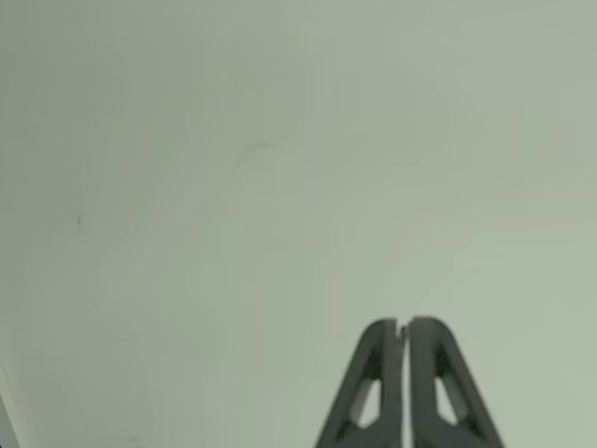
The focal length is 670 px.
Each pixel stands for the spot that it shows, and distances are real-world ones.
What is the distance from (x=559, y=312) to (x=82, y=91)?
0.497 metres

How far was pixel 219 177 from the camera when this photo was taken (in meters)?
0.637

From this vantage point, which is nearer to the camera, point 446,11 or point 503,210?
point 446,11

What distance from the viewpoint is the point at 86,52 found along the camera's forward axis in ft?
1.994

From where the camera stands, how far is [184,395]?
2.463 feet

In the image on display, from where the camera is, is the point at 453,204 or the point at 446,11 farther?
the point at 453,204

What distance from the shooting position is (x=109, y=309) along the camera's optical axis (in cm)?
71.5

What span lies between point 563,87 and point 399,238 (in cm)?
20.1

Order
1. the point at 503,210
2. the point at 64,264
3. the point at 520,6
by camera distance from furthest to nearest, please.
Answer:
the point at 64,264 → the point at 503,210 → the point at 520,6

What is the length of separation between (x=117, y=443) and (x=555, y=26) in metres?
0.649

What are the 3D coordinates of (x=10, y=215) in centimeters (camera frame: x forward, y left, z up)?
(68.6, 27.6, 0.6)

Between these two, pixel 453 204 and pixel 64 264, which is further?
pixel 64 264

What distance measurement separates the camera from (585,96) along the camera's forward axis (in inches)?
22.02

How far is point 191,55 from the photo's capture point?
1.954ft

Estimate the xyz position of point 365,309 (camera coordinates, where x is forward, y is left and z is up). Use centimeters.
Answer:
(67.1, -6.9, -8.7)

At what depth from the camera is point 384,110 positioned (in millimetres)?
590

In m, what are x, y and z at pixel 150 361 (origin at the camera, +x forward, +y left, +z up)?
(0.737, 0.158, -0.150)

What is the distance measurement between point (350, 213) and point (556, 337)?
254 millimetres

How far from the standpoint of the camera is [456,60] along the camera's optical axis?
0.563 metres

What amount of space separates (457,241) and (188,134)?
0.268 m

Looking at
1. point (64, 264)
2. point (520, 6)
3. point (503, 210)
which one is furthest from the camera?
point (64, 264)

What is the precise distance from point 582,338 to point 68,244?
529mm

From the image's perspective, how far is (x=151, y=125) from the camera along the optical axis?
62.7 centimetres
